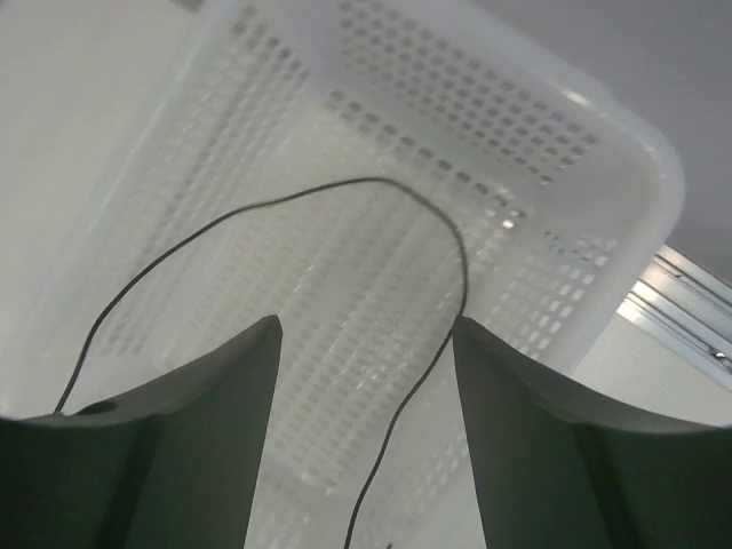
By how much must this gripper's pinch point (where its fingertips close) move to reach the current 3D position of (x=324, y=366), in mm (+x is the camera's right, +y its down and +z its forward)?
(-32, 50, 199)

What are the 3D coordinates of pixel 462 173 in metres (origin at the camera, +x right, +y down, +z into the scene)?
(0.070, -0.079, 0.328)

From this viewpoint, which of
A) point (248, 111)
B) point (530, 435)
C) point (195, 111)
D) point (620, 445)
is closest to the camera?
point (620, 445)

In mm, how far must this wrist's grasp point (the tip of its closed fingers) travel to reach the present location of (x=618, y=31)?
163

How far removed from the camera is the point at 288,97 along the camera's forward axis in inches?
13.23

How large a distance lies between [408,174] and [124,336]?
247 millimetres

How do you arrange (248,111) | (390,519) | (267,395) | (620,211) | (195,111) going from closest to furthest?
(267,395), (620,211), (195,111), (248,111), (390,519)

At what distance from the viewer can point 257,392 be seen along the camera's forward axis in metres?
0.123

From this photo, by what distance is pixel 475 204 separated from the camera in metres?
0.329

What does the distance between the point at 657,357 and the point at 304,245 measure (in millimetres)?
271

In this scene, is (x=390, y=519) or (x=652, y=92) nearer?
(x=652, y=92)

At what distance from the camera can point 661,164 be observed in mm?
213

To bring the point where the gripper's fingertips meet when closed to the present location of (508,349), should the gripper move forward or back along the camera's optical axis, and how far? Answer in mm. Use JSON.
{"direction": "back", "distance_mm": 37}

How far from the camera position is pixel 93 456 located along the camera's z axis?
0.166ft

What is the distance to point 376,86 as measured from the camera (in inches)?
12.75

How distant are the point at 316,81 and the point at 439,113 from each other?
0.102m

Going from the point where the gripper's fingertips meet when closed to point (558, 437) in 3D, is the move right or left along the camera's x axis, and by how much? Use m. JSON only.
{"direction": "right", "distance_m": 0.031}

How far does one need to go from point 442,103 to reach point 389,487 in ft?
0.927

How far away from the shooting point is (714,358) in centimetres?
31.3

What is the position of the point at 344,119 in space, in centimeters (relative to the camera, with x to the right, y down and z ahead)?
(-1.7, -12.4, 34.2)

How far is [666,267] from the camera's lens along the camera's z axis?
31.4 cm

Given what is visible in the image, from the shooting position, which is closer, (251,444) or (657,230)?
(251,444)

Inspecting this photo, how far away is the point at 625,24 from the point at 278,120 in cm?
23.7

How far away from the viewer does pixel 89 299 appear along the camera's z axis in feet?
0.954

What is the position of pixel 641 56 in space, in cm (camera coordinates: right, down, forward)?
(11.6, -9.5, 18.6)

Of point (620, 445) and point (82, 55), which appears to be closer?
point (620, 445)

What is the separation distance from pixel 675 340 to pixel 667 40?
22.3 cm
